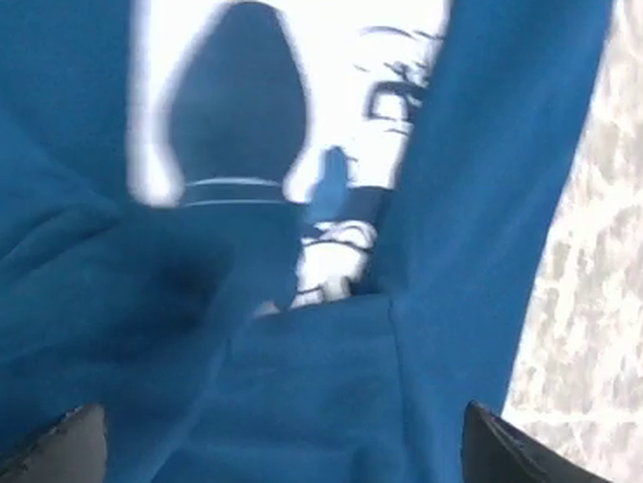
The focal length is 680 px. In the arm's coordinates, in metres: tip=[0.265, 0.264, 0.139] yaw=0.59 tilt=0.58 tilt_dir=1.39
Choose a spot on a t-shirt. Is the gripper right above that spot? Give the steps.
T-shirt: pixel (233, 174)
Where the gripper would land: (152, 248)
Offset right in the picture ≈ 0.034 m
Offset up in the picture ≈ 0.023 m
Picture right, in the arm's axes = (cos(yaw), sin(yaw)) = (cos(0.59), sin(0.59)) = (0.831, 0.556)
Picture up, in the arm's axes = (-sin(yaw), cos(yaw)) = (-0.556, 0.831)
Move = offset right × picture right + offset up × picture up = 0.034 × (0.831, 0.556) + 0.023 × (-0.556, 0.831) = (0.015, 0.038) m
New position = tip + move = (0.265, 0.264) + (0.015, 0.038) = (0.280, 0.302) m
Length of the move = √(0.015² + 0.038²) = 0.041 m
Lined up (within 0.02 m)? 0.041 ≥ 0.02, so no
